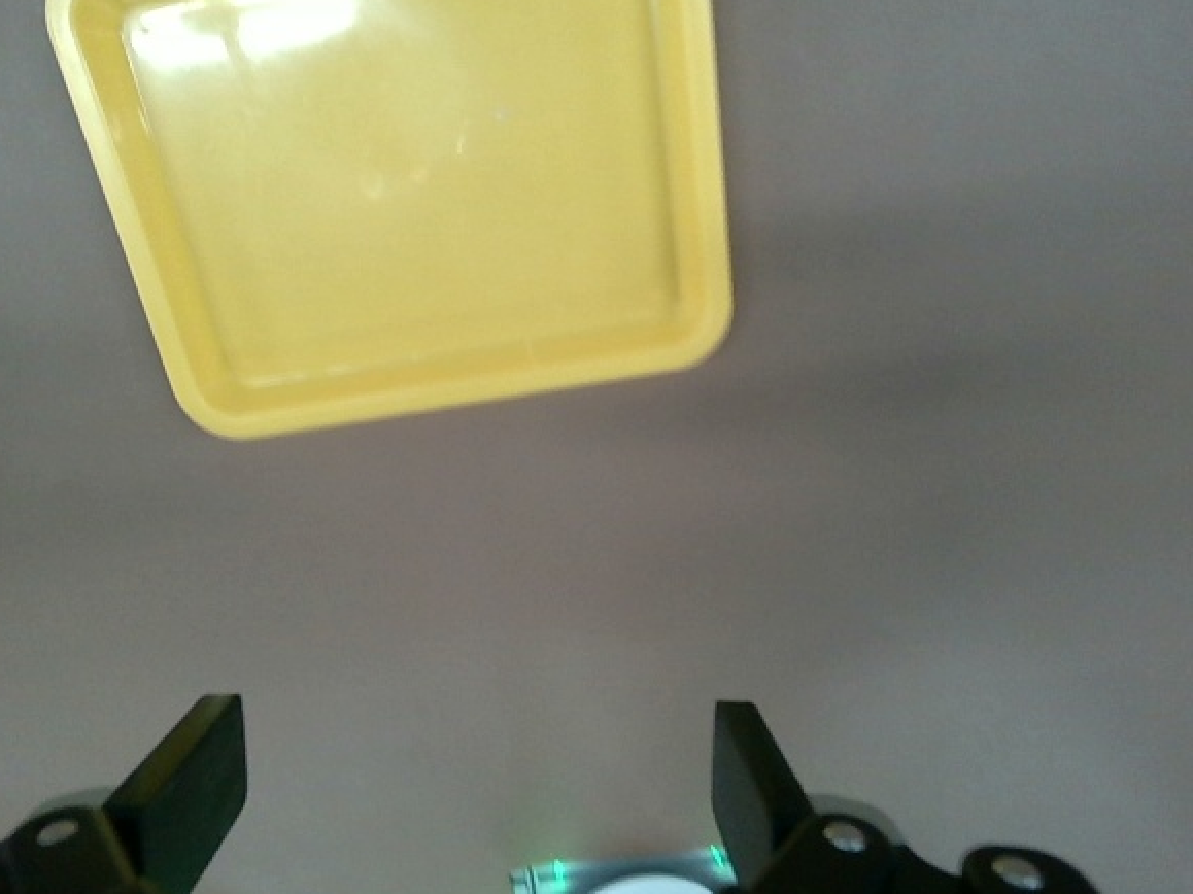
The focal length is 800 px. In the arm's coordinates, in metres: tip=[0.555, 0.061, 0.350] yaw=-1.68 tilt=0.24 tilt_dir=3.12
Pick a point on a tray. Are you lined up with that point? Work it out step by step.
Tray: at (406, 163)
Going straight down, the gripper lands at: (501, 326)
Offset right in the image ≈ -0.051 m
Offset up in the image ≈ 0.097 m
Image right, in the arm's axes = (cos(yaw), sin(yaw)) = (cos(-1.68), sin(-1.68)) = (-0.109, -0.994)
Image up, in the arm's axes = (-sin(yaw), cos(yaw)) = (0.994, -0.109)
Move = offset right · image right + offset up · image up = -0.051 · (-0.109, -0.994) + 0.097 · (0.994, -0.109) = (0.102, 0.040) m
Target = tip + move = (0.555, 0.061) + (0.102, 0.040) = (0.657, 0.101) m
Length of the move = √(0.102² + 0.040²) = 0.110 m
Lined up (within 0.02 m)? 0.110 ≥ 0.02, so no
